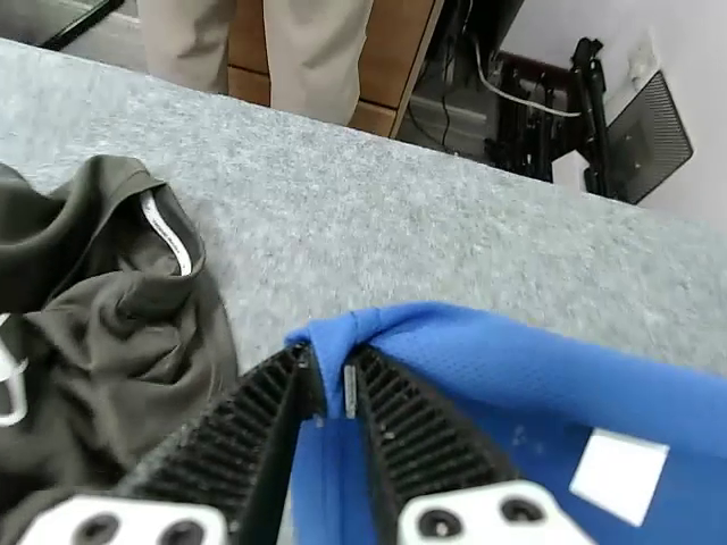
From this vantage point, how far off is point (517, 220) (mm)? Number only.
381

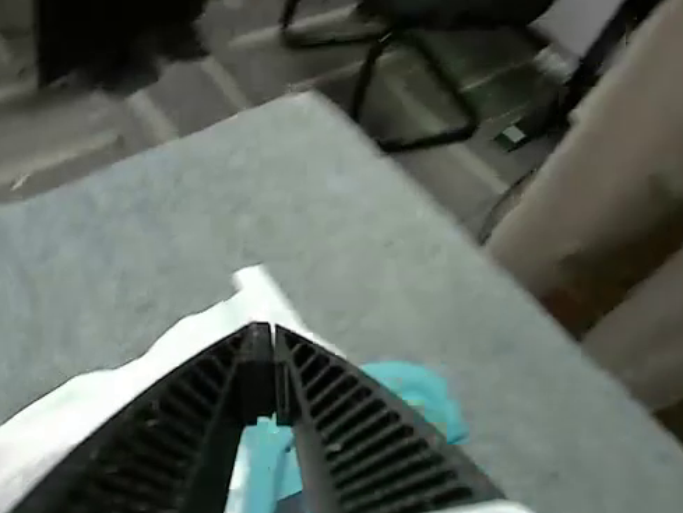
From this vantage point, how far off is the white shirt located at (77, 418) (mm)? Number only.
401

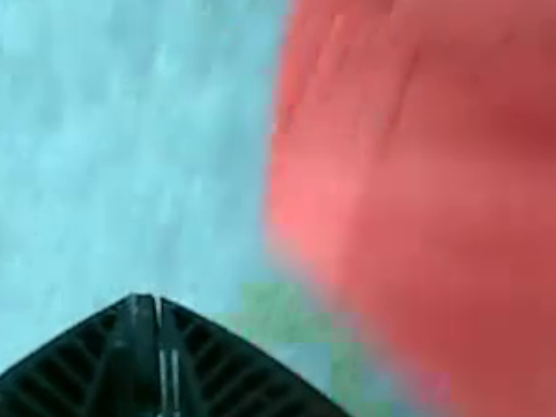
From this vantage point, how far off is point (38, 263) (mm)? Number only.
180

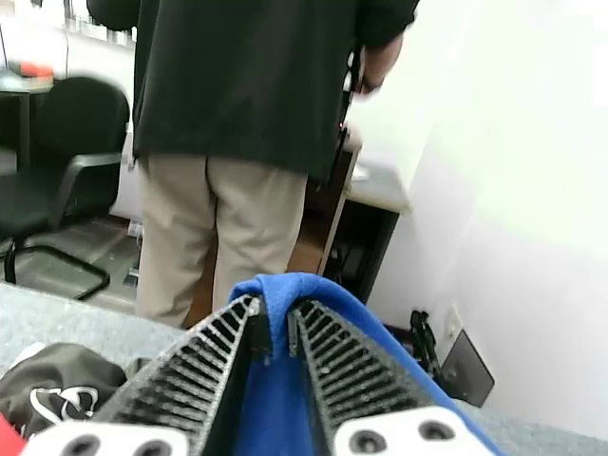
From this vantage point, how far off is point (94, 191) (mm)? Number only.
1442

